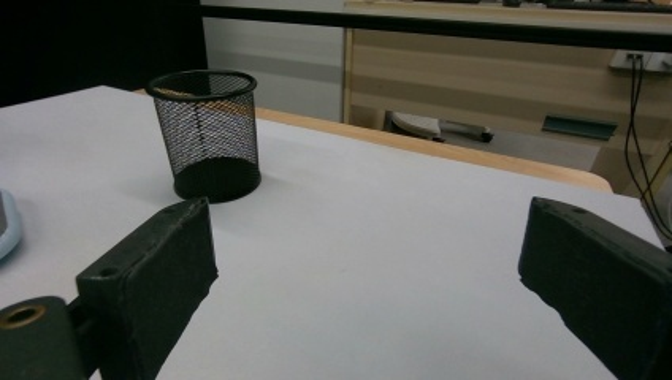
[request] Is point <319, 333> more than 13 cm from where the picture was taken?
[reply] yes
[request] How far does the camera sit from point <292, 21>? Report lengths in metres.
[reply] approximately 1.156 m
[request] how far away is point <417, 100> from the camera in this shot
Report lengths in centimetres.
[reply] approximately 143.9 cm
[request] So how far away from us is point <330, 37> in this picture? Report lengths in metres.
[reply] approximately 1.435 m
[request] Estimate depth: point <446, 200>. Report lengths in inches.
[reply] approximately 12.7 in
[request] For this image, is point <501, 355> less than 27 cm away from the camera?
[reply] yes
